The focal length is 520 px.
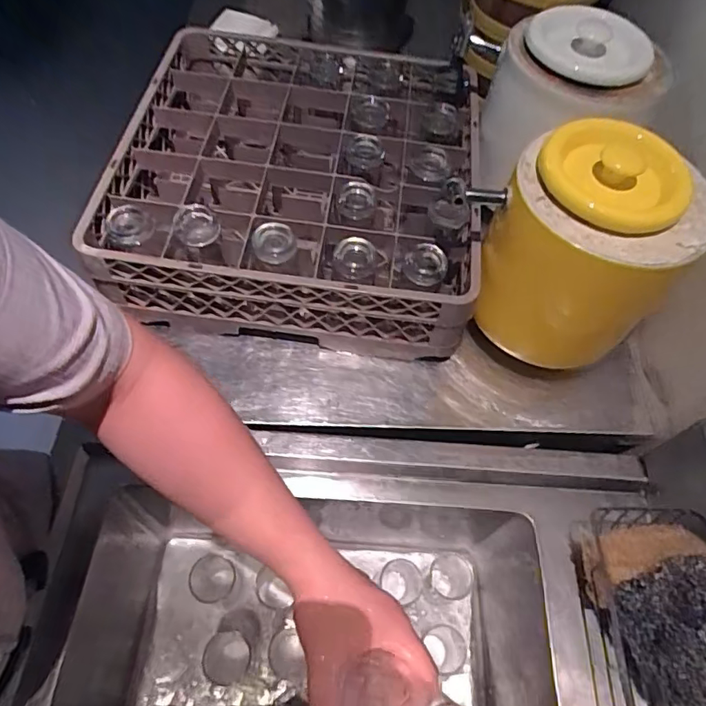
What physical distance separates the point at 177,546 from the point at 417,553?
394 millimetres

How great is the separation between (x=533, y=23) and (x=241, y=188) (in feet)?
1.555

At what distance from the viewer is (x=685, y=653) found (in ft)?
1.526

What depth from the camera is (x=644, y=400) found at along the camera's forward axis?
685mm

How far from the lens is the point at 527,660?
2.509ft

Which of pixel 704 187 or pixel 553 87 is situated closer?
pixel 704 187

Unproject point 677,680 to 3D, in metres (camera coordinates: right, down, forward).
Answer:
(0.289, 0.291, 0.463)

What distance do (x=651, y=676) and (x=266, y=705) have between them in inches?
20.82

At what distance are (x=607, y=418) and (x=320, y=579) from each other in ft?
1.563

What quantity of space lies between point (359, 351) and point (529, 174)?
1.010ft

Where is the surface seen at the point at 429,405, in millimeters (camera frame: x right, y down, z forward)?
(104, 70, 699)

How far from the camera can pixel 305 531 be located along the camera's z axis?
41.9cm

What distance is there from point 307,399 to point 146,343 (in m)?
0.335

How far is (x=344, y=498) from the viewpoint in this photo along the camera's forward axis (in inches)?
24.66

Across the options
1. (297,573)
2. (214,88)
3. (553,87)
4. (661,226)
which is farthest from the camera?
(214,88)

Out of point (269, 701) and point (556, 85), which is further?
point (269, 701)

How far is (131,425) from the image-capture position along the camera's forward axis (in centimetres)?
38.3

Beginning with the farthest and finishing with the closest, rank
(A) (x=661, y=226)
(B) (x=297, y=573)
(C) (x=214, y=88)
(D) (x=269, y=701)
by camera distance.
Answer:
(C) (x=214, y=88)
(D) (x=269, y=701)
(A) (x=661, y=226)
(B) (x=297, y=573)

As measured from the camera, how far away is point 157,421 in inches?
15.02

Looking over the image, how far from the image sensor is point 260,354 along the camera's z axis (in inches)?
28.67

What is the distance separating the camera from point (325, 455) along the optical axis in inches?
24.97

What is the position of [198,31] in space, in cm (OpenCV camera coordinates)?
(-27.6, -57.3, 92.5)

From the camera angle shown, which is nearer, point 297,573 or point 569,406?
point 297,573
